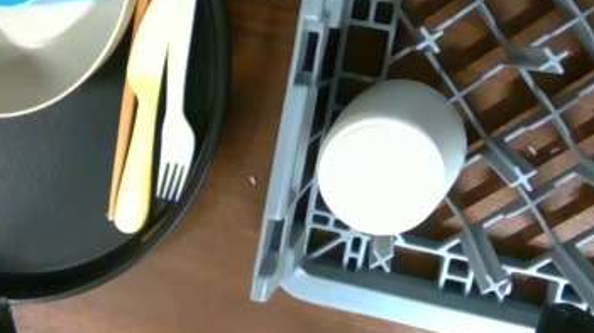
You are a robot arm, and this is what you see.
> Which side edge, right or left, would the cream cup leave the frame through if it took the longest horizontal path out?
Left
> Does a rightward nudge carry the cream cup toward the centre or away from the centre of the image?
Away from the centre
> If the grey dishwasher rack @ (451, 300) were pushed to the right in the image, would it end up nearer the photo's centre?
No
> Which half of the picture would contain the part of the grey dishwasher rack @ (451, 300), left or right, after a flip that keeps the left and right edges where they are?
Right
